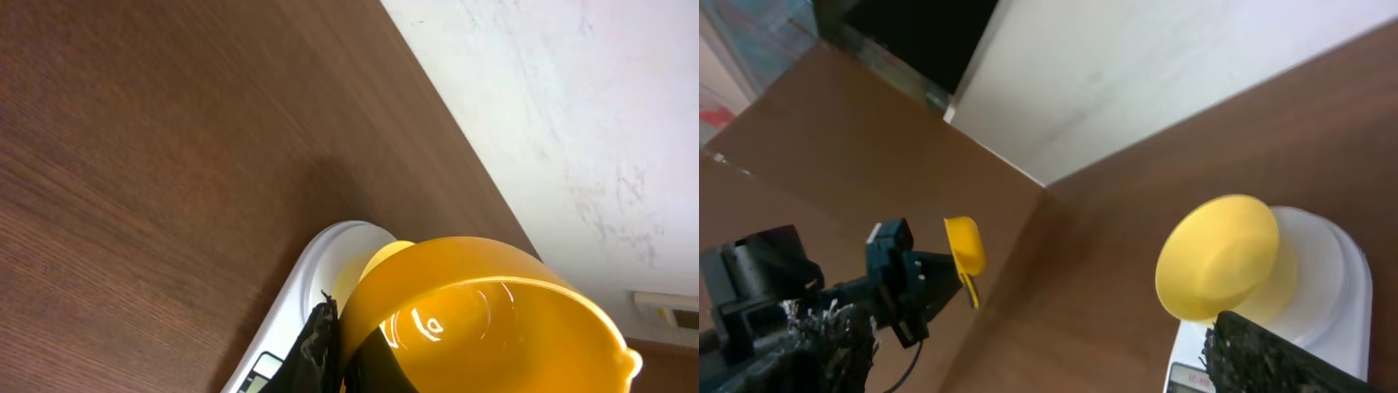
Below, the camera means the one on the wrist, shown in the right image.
Can you confirm the bowl at <1222, 259> lies to the right of the end effector? Answer in JSON. Answer: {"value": true}
Estimate the straight-line distance from the gripper tips to the scoop at <963, 248>. Measure in cm. Answer in JSON. Answer: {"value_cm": 26}
Tell me the distance from the viewpoint to the bowl at <1222, 259>. Measure in cm. Answer in JSON. Answer: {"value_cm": 34}
